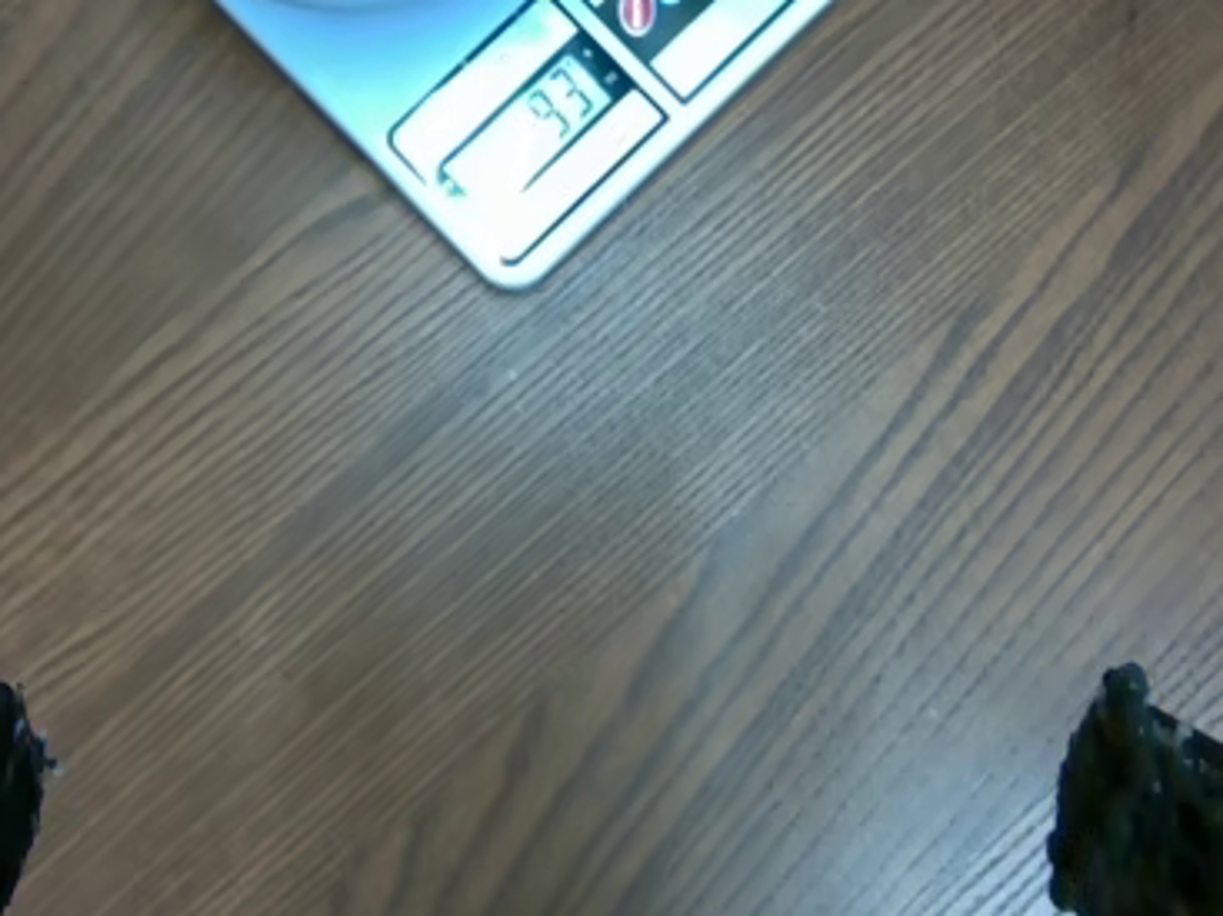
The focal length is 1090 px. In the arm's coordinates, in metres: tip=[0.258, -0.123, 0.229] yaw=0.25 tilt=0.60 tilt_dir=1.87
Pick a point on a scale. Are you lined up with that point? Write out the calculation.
Scale: pixel (518, 61)
Going straight down, the gripper lands at: (585, 581)
Offset right in the image ≈ -0.022 m
Offset up in the image ≈ 0.156 m
Image right, in the arm's axes = (cos(yaw), sin(yaw)) = (cos(0.25), sin(0.25)) = (0.969, 0.247)
Image up, in the arm's axes = (-sin(yaw), cos(yaw)) = (-0.247, 0.969)
Move = offset right · image right + offset up · image up = -0.022 · (0.969, 0.247) + 0.156 · (-0.247, 0.969) = (-0.060, 0.146) m
New position = tip + move = (0.258, -0.123) + (-0.060, 0.146) = (0.198, 0.023) m
Length of the move = √((-0.060)² + 0.146²) = 0.158 m
Lined up (within 0.02 m)? 0.158 ≥ 0.02, so no
